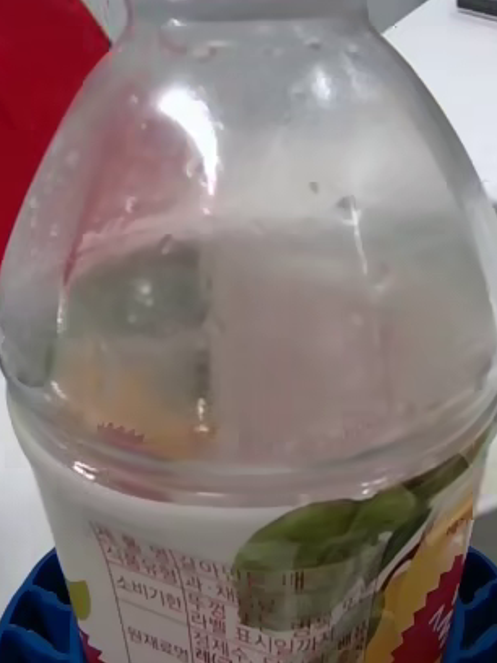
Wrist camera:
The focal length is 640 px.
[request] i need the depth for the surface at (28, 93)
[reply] 771 mm
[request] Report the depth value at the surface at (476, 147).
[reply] 712 mm
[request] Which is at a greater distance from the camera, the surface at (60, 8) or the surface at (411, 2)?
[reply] The surface at (411, 2)
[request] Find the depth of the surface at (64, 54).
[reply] 774 mm
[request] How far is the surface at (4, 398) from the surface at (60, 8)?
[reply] 462 mm
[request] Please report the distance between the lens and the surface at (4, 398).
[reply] 740 mm
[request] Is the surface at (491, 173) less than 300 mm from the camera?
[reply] No
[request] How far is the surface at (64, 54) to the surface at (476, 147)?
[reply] 498 mm
